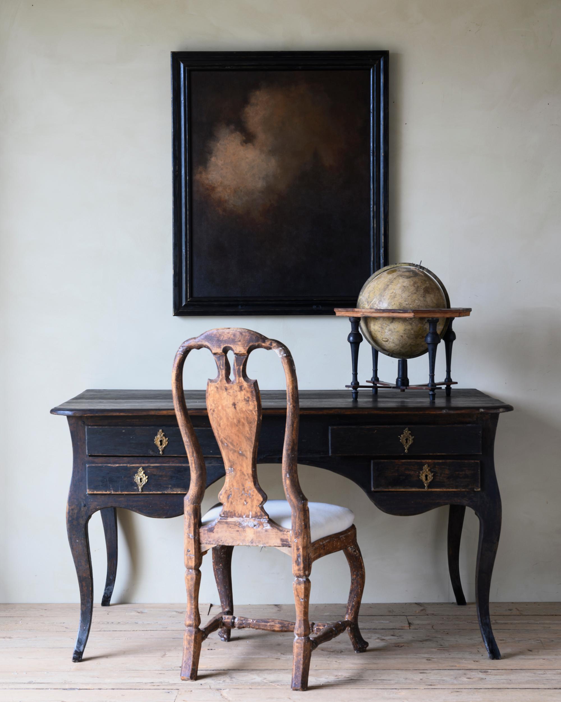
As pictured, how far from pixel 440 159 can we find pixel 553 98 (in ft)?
1.97

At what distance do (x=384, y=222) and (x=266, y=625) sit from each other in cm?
187

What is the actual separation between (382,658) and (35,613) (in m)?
1.63

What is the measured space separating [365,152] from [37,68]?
1622 millimetres

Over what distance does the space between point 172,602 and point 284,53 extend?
270 centimetres

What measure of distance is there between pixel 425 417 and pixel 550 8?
209 cm

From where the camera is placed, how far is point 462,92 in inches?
125

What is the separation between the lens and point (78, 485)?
264cm

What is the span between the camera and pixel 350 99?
3.16m

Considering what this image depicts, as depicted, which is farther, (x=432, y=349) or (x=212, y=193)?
(x=212, y=193)

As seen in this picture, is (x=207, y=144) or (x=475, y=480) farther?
(x=207, y=144)

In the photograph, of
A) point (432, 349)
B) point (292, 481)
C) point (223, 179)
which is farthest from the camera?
point (223, 179)

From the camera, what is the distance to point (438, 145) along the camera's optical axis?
3.20m

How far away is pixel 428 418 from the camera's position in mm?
2621

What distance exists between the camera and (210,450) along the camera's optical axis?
104 inches

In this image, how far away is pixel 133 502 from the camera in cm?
264

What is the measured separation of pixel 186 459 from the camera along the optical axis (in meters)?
2.65

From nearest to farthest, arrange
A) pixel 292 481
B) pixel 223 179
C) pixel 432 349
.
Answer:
pixel 292 481, pixel 432 349, pixel 223 179

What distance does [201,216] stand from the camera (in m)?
3.20

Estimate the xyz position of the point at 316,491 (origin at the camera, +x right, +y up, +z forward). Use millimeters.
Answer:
(178, -690, 3244)

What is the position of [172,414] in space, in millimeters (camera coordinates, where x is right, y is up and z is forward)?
(-424, -251, 2594)

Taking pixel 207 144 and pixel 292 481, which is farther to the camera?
pixel 207 144

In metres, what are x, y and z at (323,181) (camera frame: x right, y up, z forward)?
(0.21, 0.82, 3.19)
